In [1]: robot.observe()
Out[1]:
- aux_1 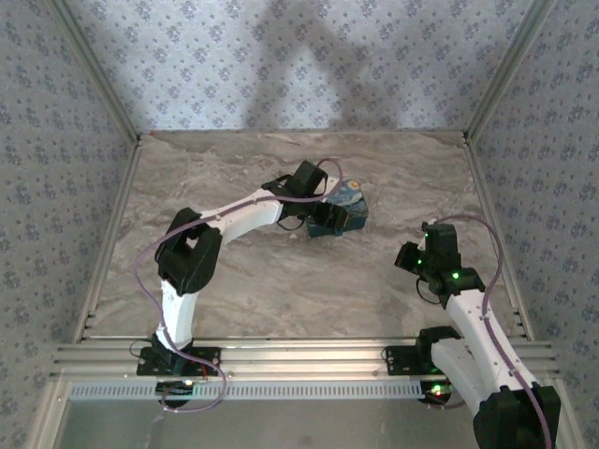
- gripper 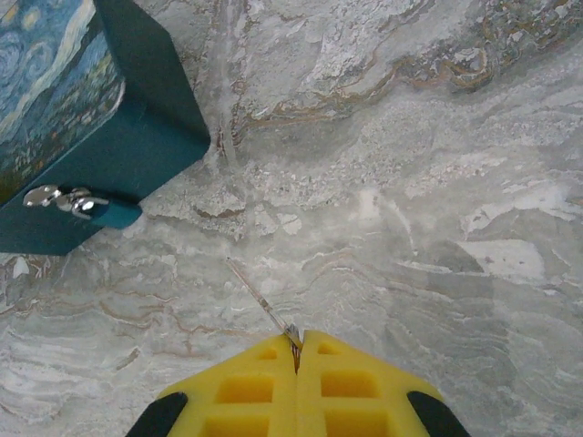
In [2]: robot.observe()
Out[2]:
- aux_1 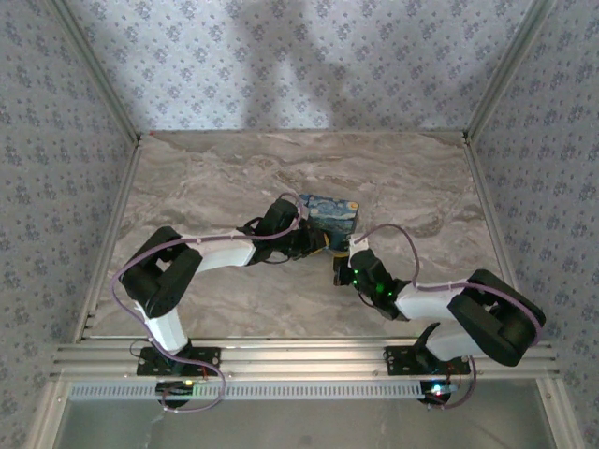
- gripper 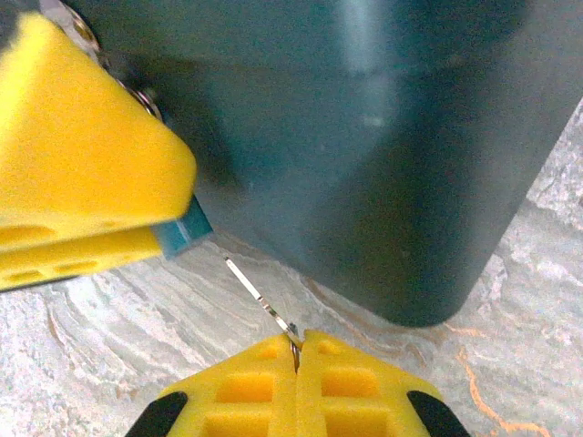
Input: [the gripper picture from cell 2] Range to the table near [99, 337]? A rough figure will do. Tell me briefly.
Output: 16 centimetres from the camera.
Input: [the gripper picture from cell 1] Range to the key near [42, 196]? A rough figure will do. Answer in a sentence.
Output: I'd estimate 20 centimetres.
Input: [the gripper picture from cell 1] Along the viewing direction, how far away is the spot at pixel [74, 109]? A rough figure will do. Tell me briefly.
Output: Depth: 19 centimetres.
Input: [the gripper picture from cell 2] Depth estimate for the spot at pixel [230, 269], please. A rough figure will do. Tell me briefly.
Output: Roughly 16 centimetres.
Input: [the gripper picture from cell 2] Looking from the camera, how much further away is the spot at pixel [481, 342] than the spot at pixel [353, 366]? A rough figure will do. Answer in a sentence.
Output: It's 4 centimetres deeper.
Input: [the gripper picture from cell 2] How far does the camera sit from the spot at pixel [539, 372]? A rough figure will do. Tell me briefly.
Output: Approximately 11 centimetres.
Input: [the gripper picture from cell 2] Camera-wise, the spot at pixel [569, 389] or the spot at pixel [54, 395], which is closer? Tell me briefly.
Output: The spot at pixel [569, 389], I think.
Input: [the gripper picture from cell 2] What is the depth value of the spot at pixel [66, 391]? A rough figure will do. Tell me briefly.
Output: Roughly 15 centimetres.
